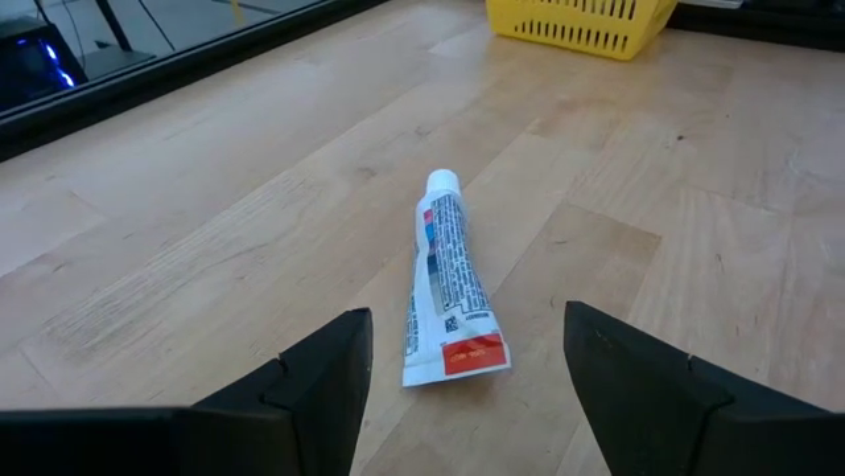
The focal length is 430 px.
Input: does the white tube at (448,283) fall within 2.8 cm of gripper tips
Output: No
